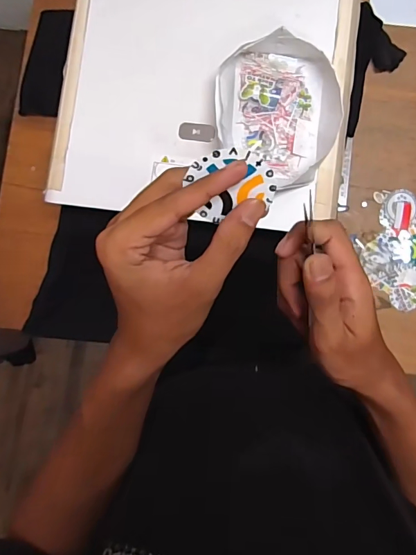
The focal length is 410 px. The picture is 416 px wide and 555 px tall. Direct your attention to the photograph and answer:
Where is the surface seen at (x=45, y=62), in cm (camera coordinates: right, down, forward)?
(-30.0, -39.9, 73.9)

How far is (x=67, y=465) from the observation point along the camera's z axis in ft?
1.129

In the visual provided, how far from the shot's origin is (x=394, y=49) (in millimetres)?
642

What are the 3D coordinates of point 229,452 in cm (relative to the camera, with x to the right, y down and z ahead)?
(2.4, 16.6, 43.8)

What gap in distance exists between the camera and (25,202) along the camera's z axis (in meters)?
0.734

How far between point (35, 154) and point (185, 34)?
1.191 ft

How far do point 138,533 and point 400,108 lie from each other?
0.708 metres

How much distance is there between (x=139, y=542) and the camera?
405mm

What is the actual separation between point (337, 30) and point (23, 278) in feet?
2.072

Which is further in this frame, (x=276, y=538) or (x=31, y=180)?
(x=31, y=180)

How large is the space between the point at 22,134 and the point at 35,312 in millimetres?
316

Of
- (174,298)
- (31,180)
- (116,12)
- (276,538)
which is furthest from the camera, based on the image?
(31,180)

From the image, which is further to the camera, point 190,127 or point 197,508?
point 190,127

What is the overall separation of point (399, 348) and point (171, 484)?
46.5 cm

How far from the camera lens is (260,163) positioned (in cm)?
23.2

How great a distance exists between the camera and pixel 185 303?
252mm

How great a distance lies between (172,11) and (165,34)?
0.035 m

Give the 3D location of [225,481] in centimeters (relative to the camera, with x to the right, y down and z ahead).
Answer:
(1.9, 18.9, 43.2)

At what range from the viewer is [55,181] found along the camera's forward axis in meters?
0.580

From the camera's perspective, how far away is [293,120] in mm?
526

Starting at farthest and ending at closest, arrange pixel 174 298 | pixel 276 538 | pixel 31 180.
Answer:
pixel 31 180
pixel 276 538
pixel 174 298

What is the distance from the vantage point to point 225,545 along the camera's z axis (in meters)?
0.418

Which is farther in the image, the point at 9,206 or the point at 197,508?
the point at 9,206
